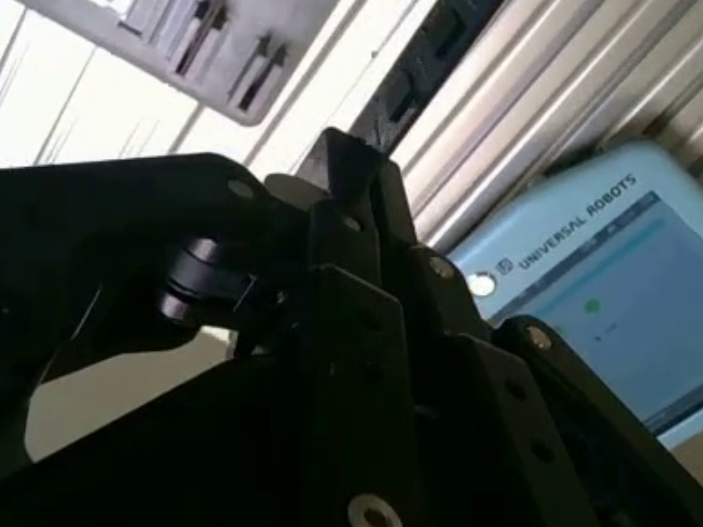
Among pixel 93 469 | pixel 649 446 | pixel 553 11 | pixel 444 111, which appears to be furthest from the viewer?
pixel 444 111

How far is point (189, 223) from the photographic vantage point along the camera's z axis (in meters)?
0.10

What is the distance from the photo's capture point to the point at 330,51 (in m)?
0.37

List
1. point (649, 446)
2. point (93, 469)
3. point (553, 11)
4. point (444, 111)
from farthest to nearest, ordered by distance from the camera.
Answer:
point (444, 111), point (553, 11), point (649, 446), point (93, 469)

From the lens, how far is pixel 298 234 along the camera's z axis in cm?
11.3

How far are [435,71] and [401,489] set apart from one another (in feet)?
0.32

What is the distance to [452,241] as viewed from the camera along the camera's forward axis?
445mm

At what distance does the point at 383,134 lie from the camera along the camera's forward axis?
155 mm

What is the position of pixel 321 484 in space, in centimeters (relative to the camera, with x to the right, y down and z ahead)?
(-0.3, 1.9, 6.4)

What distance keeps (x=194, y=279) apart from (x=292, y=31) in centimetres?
28.1

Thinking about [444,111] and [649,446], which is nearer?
[649,446]

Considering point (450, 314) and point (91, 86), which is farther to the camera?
point (91, 86)

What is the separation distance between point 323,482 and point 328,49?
1.101ft

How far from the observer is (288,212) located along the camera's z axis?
4.54 inches

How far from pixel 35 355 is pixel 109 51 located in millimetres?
332

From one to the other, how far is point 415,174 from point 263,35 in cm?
12.1

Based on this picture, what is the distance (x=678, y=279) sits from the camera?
1.405ft

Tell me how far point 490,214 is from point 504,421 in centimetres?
36.0

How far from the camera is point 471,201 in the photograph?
42.8 centimetres

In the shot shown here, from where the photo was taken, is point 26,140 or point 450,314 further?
point 26,140

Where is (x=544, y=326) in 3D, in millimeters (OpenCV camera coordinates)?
(32, 10, 121)

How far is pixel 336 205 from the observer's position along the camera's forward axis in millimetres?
122

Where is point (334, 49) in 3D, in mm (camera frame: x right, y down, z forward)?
(-9, -114, 373)
